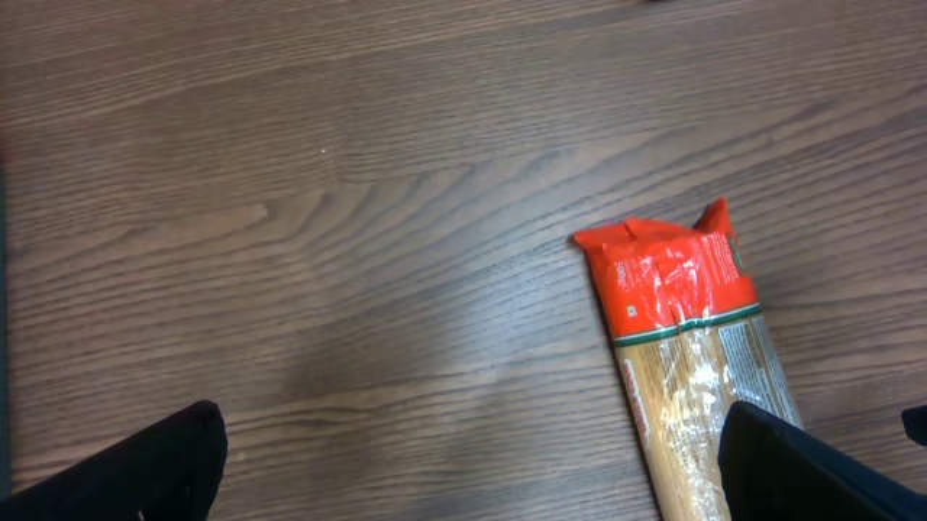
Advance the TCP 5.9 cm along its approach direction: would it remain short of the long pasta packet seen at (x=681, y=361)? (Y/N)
Y

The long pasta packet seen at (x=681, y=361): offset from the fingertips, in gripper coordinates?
right: 11.6 cm, then down: 8.5 cm, then forward: 13.0 cm

